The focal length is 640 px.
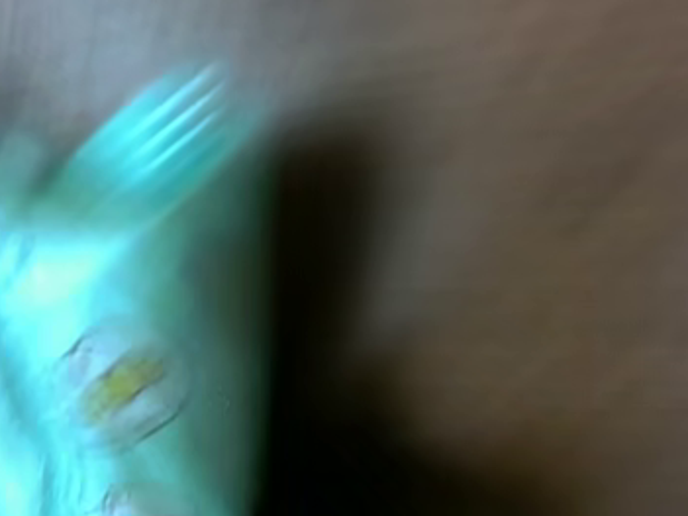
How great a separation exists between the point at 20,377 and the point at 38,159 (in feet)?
0.120

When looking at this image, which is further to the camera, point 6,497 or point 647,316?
point 6,497

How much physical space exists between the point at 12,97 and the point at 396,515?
0.294 feet

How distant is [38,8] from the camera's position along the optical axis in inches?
3.76

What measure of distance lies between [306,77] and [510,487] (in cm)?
6.1

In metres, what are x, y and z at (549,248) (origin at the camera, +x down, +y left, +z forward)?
(-0.001, -0.024, 0.077)

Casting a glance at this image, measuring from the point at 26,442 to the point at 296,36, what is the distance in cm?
8.3

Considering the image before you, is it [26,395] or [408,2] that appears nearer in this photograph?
[408,2]

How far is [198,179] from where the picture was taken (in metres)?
0.088

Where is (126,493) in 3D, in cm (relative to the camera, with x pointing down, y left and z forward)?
(3.6, 3.3, 9.4)

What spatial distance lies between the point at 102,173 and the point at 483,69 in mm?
57

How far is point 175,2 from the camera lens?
0.285 ft

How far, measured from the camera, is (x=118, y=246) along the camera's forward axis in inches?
3.55

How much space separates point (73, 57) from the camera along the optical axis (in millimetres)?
95

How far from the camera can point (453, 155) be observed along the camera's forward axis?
7.8cm

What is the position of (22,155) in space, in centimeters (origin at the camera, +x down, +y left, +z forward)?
(-1.7, 5.3, 10.3)

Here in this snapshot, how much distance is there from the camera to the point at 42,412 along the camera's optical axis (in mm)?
103

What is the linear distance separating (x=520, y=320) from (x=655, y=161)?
0.024 metres

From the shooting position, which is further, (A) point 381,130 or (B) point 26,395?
(B) point 26,395

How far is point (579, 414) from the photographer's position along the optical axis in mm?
80

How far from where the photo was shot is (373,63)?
3.12 inches
